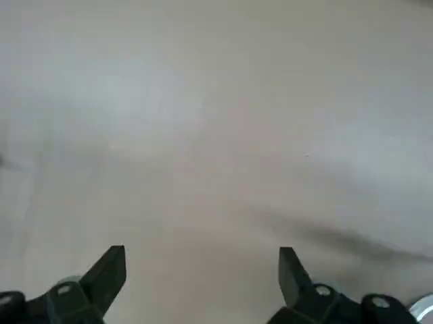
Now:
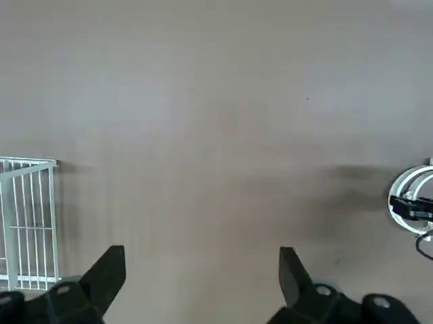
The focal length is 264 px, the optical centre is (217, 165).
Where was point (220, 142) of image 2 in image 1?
[186, 178]
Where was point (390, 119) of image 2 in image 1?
[411, 207]
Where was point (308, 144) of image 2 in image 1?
[296, 210]
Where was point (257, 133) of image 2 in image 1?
[235, 179]
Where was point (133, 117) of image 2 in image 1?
[90, 119]
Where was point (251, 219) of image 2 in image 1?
[201, 283]
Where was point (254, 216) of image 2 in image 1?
[206, 280]
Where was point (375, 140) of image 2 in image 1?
[385, 230]
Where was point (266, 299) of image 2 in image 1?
out of view
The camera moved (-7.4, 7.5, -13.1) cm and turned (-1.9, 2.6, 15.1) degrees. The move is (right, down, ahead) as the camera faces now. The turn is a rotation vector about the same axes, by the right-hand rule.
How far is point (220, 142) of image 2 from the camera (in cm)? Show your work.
Match in image 1: (186, 178)
Lens distortion: small
With the camera's turn undone = (186, 178) rotated by (1.9, -2.6, -15.1) degrees = (177, 179)
Disparity in x = 177 − 220 = -43 px
Pixels from centre = 177 − 217 = -40 px
Depth = (focal length × move right − pixels from centre × move ahead) / disparity = (264 × (-7.4) − (-40) × (-13.1)) / (-43) = (-1953.6 − 524) / (-43) = -2477.6 / (-43) = 57.6 cm
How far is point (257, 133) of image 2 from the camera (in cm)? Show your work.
Match in image 1: (235, 179)
Lens distortion: small
With the camera's turn undone = (235, 179) rotated by (1.9, -2.6, -15.1) degrees = (225, 167)
Disparity in y = 167 − 133 = 34 px
Pixels from centre = 167 − 165 = 2 px
Depth = (focal length × move down − pixels from centre × move ahead) / disparity = (264 × 7.5 − 2 × (-13.1)) / 34 = (1980 − (-26.2)) / 34 = 2006.2 / 34 = 59.0 cm
